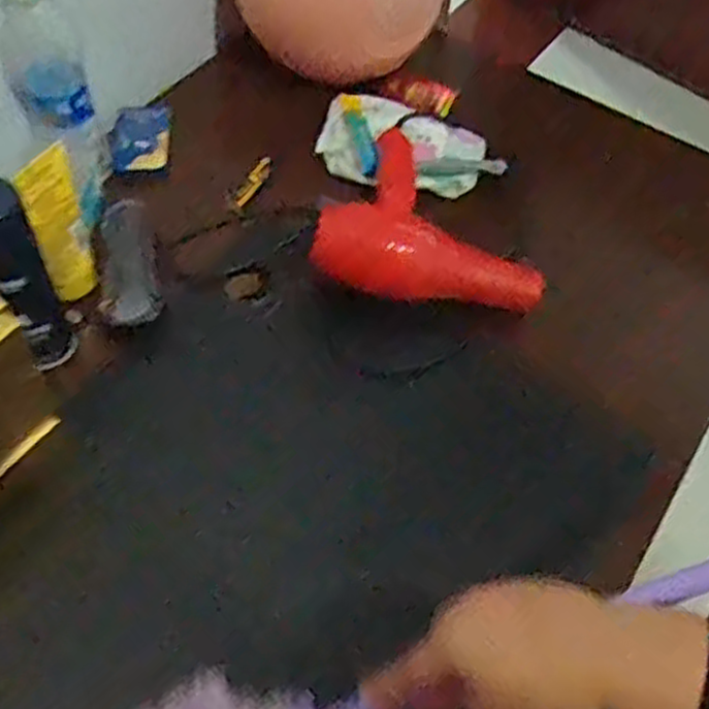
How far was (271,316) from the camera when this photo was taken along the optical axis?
2.707 ft

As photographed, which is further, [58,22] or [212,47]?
[212,47]

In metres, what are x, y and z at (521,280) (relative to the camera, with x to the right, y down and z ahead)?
(0.163, -0.072, 0.798)

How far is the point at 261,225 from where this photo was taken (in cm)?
83.4

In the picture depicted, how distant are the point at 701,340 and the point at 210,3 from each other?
0.810 m

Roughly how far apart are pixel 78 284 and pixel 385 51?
44.5 centimetres

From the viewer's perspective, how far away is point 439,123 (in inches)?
35.82

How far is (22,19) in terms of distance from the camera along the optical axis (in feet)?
2.458

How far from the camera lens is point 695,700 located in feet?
1.217

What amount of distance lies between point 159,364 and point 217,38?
461 mm

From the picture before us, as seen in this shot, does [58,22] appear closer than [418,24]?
Yes

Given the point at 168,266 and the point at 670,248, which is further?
the point at 670,248

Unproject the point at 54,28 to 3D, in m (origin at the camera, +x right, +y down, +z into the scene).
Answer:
(-0.281, -0.305, 0.769)

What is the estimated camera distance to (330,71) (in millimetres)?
964

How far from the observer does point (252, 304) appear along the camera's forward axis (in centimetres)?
82.2

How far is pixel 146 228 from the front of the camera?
0.834 metres

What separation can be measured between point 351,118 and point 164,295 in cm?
29.0

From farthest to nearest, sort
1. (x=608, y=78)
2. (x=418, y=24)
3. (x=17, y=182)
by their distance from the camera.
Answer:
(x=608, y=78)
(x=418, y=24)
(x=17, y=182)

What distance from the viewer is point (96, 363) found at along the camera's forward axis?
0.790 m

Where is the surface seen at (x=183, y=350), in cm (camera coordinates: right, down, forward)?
(-16.9, -0.4, 81.1)

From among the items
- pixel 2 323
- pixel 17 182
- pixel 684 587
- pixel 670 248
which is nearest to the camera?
pixel 684 587

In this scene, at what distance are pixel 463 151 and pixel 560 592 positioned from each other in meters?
0.569

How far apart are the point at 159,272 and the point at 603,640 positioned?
55.0 centimetres
